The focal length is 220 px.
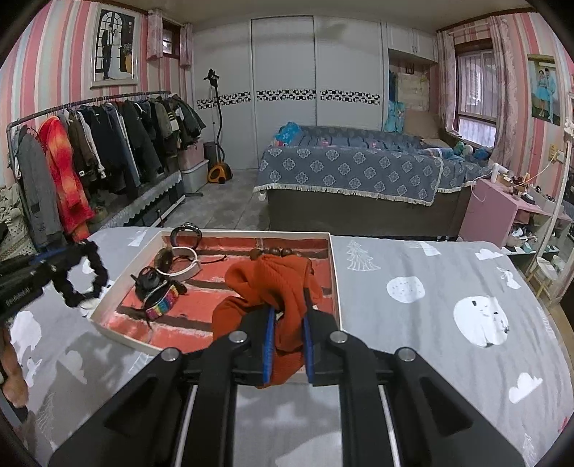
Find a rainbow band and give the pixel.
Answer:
(161, 306)

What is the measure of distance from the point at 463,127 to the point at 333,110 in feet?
6.68

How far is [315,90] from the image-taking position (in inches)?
109.33

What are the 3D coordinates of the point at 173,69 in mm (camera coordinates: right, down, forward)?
(-1647, -2399, 2278)

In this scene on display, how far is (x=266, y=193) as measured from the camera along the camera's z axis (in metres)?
1.53

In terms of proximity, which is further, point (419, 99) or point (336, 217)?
point (419, 99)

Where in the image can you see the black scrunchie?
(87, 273)

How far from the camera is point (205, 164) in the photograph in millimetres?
2927

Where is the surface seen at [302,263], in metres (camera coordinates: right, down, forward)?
(0.008, 0.014, 0.107)

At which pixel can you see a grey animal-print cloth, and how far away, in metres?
[431, 306], 0.249 metres

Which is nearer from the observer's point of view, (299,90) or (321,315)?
(321,315)

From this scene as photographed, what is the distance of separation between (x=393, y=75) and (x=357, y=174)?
2.63m

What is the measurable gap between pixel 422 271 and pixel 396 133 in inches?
124.75

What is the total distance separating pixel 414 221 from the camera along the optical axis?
5.081 feet

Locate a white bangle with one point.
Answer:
[187, 264]

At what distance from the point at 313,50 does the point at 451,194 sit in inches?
107.06

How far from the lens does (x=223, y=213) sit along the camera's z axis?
7.296 ft

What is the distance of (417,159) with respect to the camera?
129.4 cm

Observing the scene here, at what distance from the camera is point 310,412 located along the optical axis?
6.32 inches

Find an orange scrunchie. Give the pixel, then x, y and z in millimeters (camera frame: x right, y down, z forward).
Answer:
(272, 284), at (-7, 23, 97)

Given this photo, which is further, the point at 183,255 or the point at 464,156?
the point at 464,156

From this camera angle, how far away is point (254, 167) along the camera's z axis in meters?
3.49
